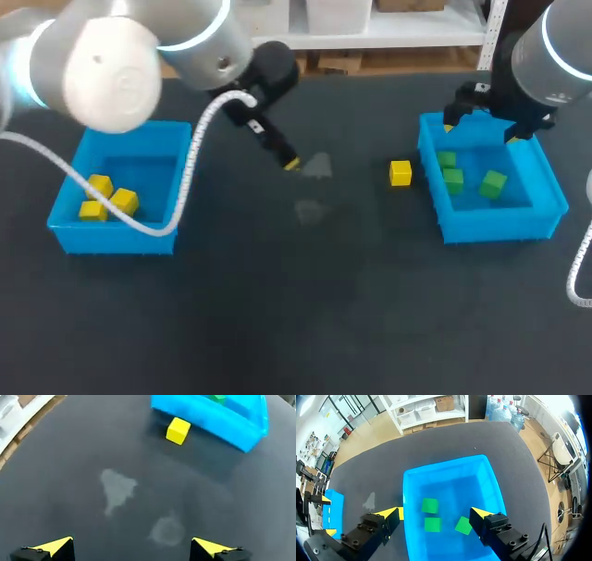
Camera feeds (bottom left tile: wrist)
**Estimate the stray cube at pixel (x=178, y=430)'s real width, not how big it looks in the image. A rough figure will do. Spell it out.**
Thirty-four millimetres.

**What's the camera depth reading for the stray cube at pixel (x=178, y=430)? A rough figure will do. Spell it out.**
Two hundred forty-seven millimetres.

